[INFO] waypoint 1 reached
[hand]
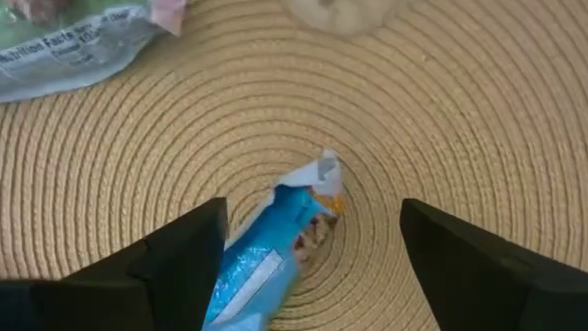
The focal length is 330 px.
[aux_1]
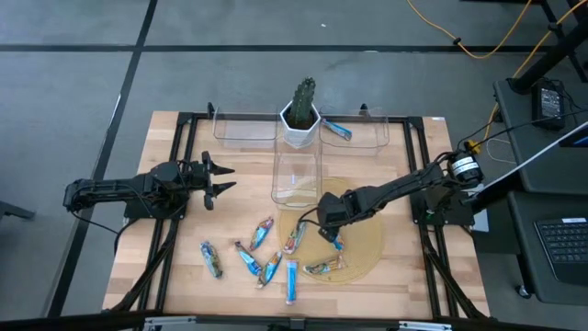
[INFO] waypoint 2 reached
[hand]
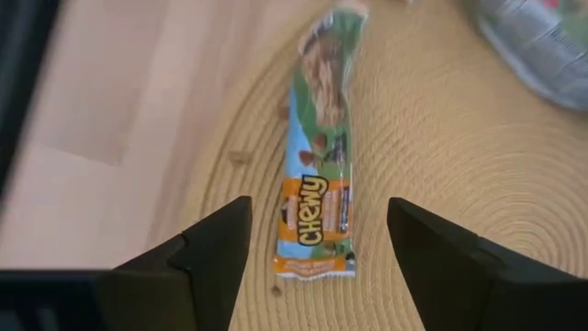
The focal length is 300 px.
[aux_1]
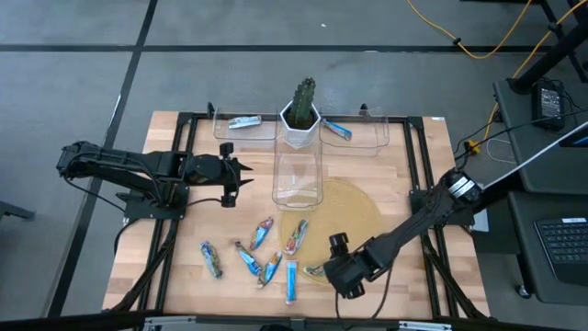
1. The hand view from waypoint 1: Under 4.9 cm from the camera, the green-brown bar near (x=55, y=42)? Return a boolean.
False
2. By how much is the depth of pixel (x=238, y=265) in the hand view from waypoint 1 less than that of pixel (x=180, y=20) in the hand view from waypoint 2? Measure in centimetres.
4.1 cm
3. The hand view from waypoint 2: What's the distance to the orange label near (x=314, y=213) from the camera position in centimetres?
~13.7 cm
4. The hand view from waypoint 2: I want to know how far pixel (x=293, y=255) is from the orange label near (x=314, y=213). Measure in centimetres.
~2.3 cm
